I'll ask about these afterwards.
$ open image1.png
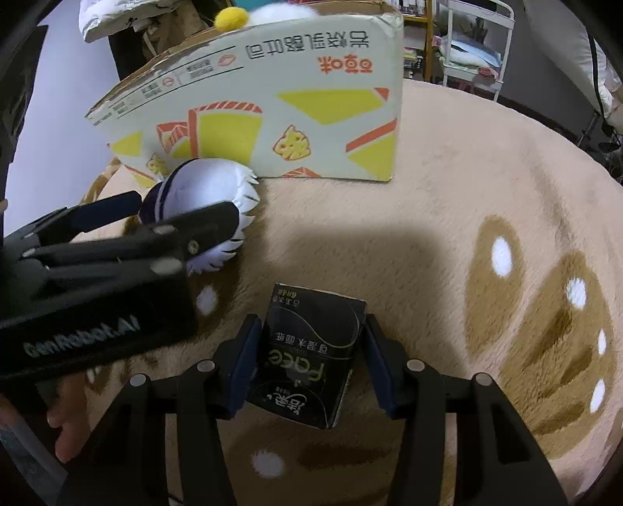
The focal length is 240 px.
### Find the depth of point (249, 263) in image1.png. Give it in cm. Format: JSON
{"answer_cm": 14.8}

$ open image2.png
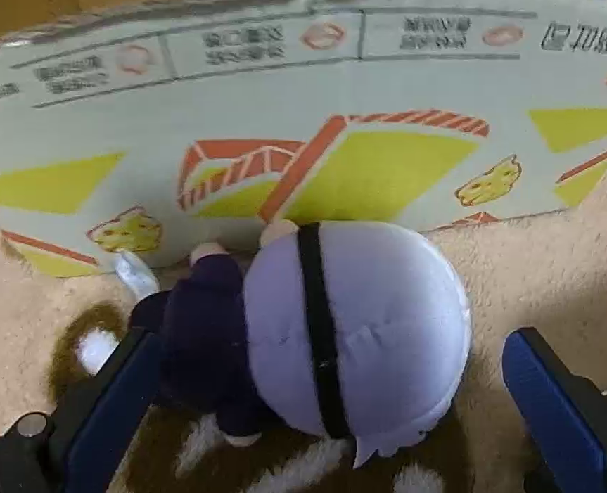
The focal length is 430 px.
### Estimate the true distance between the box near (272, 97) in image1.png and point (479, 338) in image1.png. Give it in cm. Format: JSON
{"answer_cm": 17.4}

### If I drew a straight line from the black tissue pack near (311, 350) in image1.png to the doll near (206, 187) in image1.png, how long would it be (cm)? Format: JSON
{"answer_cm": 10.2}

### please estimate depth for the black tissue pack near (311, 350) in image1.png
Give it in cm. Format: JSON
{"answer_cm": 10.0}

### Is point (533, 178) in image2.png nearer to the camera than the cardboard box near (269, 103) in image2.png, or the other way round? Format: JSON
{"answer": "cardboard box near (269, 103) in image2.png"}

